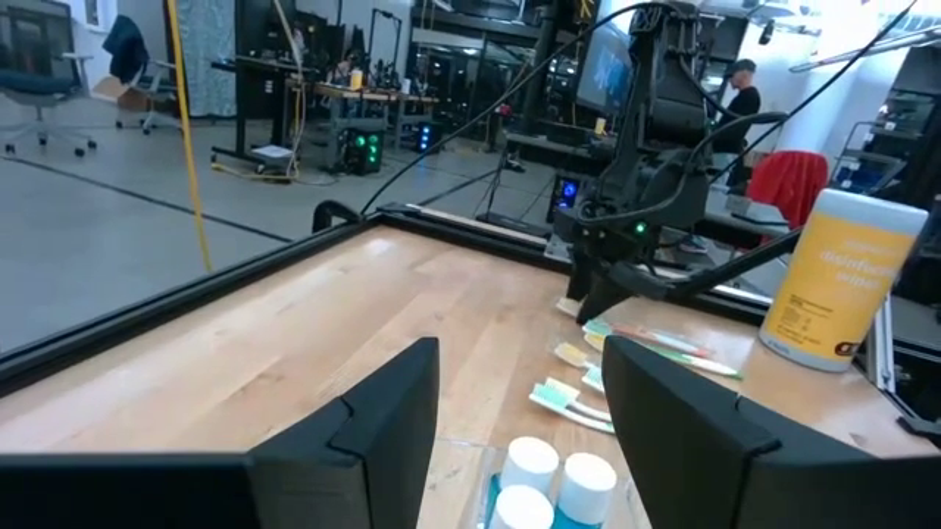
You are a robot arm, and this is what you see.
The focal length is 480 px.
* **planar gripper move to the round white cap @ (590,478):** 40 millimeters right / 99 millimeters down
* **gripper advance to level with the round white cap @ (590,478):** 65 millimeters
